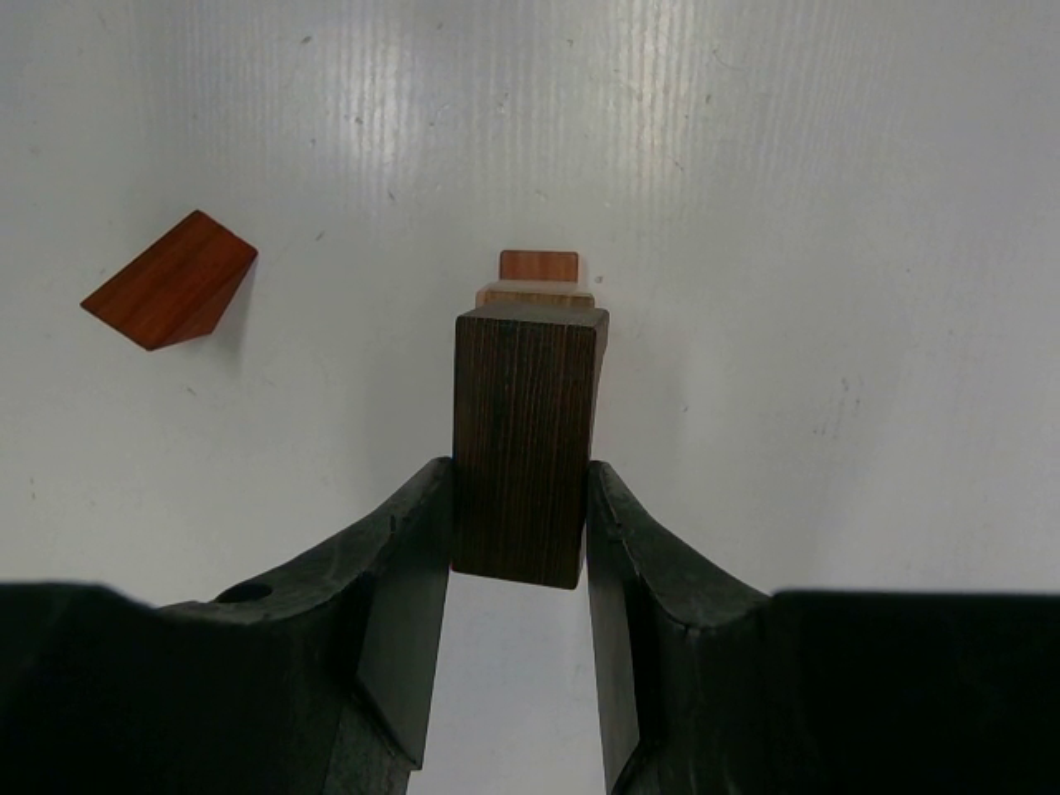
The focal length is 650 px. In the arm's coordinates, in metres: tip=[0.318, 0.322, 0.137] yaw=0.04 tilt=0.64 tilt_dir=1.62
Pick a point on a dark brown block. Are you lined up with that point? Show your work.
Dark brown block: pixel (527, 356)
Where the gripper would land if lowered straight down: (520, 474)
Gap right in the picture ≈ 0.002 m
Gap up in the picture ≈ 0.028 m
Picture right, in the arm's axes = (cos(yaw), sin(yaw)) = (cos(0.04), sin(0.04)) = (0.999, 0.040)
Picture up, in the arm's axes = (-sin(yaw), cos(yaw)) = (-0.040, 0.999)
Move = gap right × picture right + gap up × picture up = 0.002 × (0.999, 0.040) + 0.028 × (-0.040, 0.999) = (0.001, 0.028) m
Goal = tip + move = (0.318, 0.322) + (0.001, 0.028) = (0.319, 0.350) m
Length of the move = √(0.001² + 0.028²) = 0.028 m
Lined up (within 0.02 m)? 0.028 ≥ 0.02, so no
